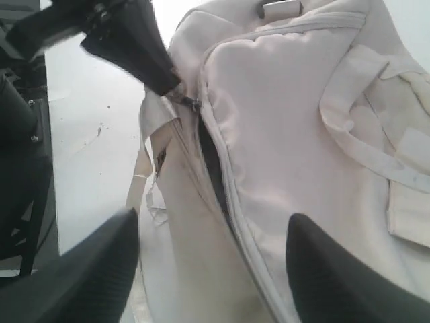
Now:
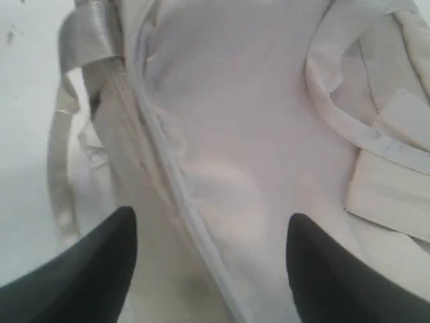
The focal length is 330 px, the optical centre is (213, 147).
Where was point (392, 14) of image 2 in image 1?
[399, 75]
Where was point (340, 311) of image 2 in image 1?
on the gripper
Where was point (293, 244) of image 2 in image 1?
on the gripper
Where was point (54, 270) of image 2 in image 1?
on the gripper
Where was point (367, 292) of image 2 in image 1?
on the gripper
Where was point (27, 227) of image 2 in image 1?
hidden
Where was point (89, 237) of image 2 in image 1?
on the gripper
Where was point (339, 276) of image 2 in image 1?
on the gripper
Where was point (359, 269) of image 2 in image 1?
on the gripper
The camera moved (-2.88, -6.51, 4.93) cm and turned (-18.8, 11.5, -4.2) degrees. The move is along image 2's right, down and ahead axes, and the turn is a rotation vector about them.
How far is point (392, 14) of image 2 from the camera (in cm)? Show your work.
Match in image 1: (399, 75)
Lens distortion: small
Corrected for the turn = (399, 75) rotated by (18.8, -11.5, 4.2) degrees = (345, -26)
Disparity in x = 345 - 392 = -47 px
Pixels from centre = 345 - 213 = 132 px
Depth = (focal length * move right - pixels from centre * move ahead) / disparity = (330 * (-2.88) - 132 * 4.93) / (-47) = (-950.4 - 650.76) / (-47) = -1601.16 / (-47) = 34.1 cm
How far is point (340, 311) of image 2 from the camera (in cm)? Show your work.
Match in image 1: it moves with the camera, so can't triangulate
Depth by eye ~ 7.7 cm
